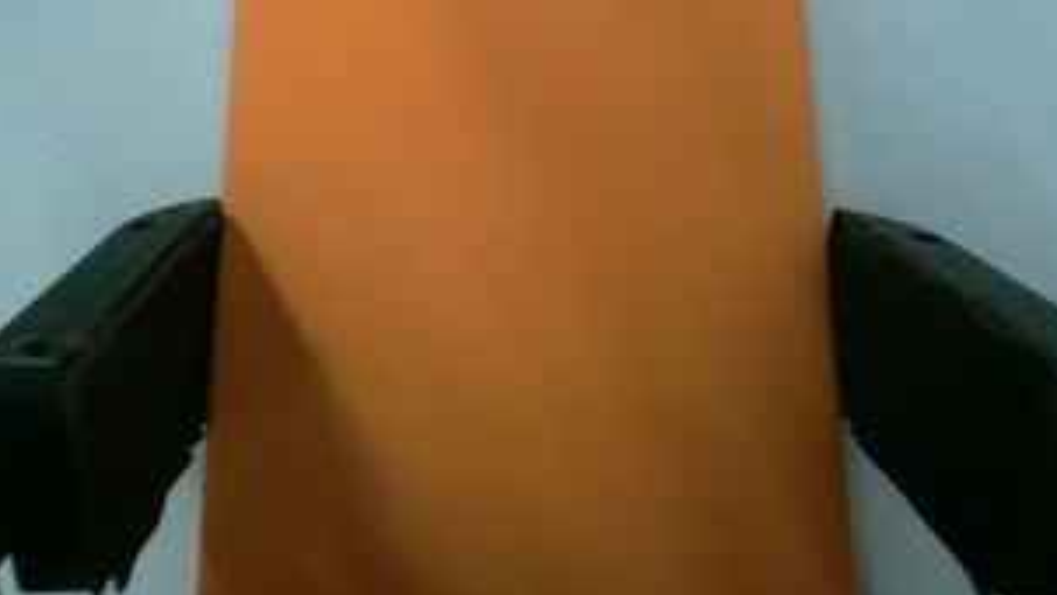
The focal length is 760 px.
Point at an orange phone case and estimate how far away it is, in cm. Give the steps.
Position in the image: (530, 418)
Opposite edges: (225, 189), (817, 189)
Size in pixels = 817 − 225 = 592 px
Physical size ≈ 6.4 cm
Depth = focal length × physical size ÷ size in pixels = 760 × 6.4 ÷ 592 = 8.2 cm
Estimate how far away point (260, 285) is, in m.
0.081
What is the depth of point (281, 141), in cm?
8.4
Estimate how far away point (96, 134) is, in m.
0.106
